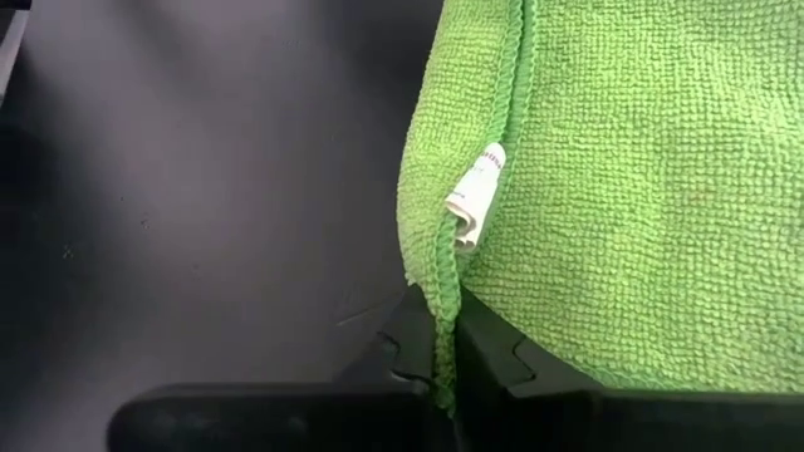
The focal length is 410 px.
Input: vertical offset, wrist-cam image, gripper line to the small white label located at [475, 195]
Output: up by 30 mm
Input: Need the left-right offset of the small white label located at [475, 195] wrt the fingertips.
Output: right by 6 mm
